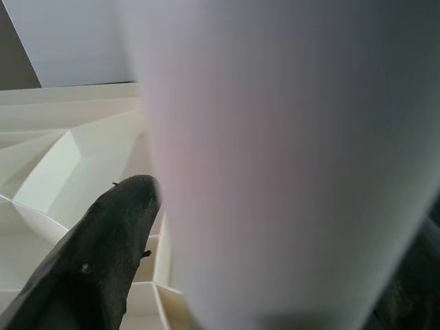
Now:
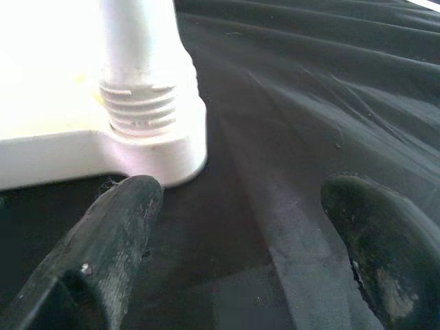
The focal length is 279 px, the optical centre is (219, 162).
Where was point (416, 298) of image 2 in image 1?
on the gripper
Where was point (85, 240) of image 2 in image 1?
on the gripper
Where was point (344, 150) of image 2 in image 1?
out of view
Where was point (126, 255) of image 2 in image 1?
on the gripper
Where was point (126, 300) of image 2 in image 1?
on the gripper
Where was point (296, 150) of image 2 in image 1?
out of view
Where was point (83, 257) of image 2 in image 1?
on the gripper
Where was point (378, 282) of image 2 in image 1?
on the gripper
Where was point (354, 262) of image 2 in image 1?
on the gripper
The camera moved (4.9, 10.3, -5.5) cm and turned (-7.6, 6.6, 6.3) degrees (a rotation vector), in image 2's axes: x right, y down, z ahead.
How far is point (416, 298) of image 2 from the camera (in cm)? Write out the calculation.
Same point in image 1: it moves with the camera, so can't triangulate
Depth ~ 6.0 cm
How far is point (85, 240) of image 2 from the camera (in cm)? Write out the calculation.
Same point in image 1: it moves with the camera, so can't triangulate
Depth ~ 6.1 cm
